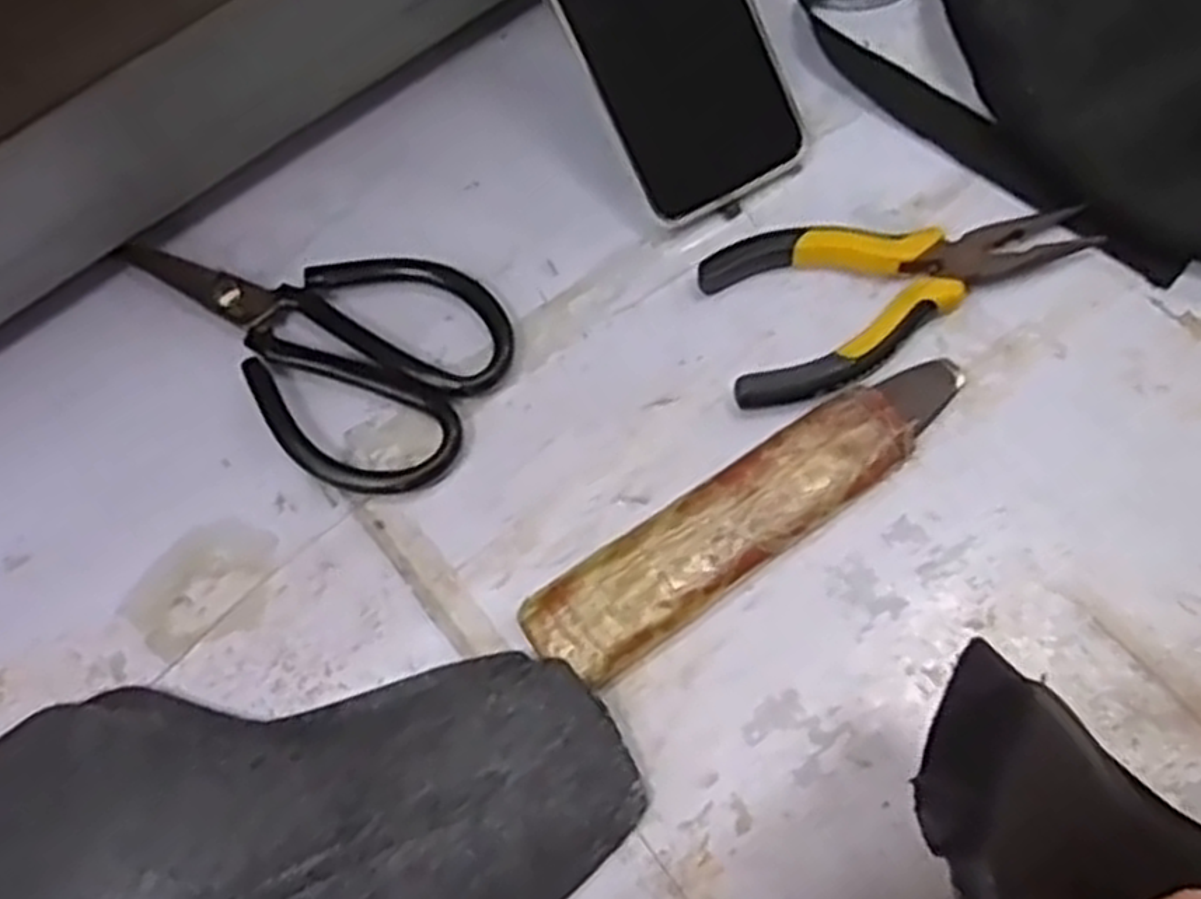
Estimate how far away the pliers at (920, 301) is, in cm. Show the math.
Edges: (699, 288), (1102, 239)
Actual size across the line of sight ≈ 16.1 cm
Size in the image = √((1102 - 699)² + (288 - 239)²) = 406 px
Focal length ≈ 1060 px
Depth = focal length · actual size / size in the image = 1060 · 16.1 / 406 = 42.0 cm
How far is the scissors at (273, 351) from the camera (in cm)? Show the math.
Edges: (132, 265), (481, 283)
Actual size across the line of sight ≈ 14.1 cm
Size in the image = √((481 - 132)² + (283 - 265)²) = 349 px
Depth = focal length · actual size / size in the image = 1060 · 14.1 / 349 = 42.8 cm
